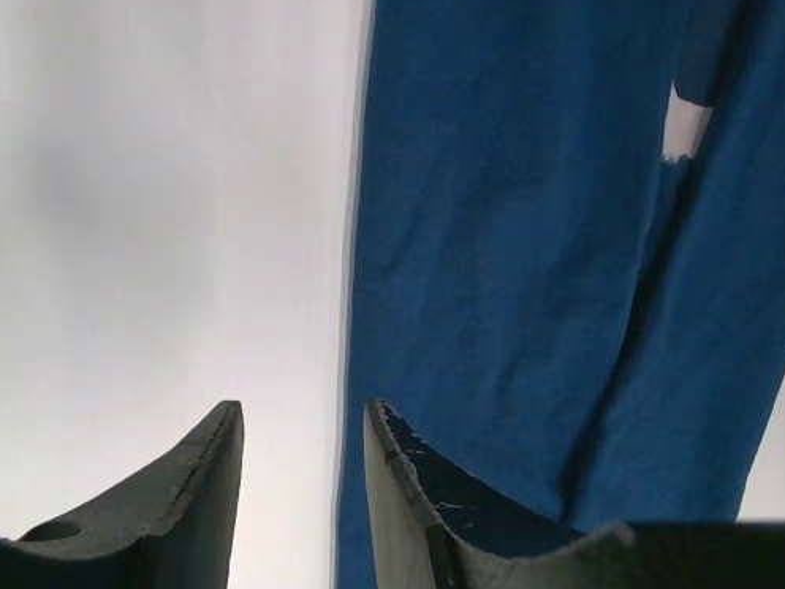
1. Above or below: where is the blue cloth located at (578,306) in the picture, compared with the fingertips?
Above.
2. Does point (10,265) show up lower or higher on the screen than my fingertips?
Higher.
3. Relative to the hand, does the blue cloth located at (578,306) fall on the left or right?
Right.
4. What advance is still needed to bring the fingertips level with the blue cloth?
8.0 centimeters.
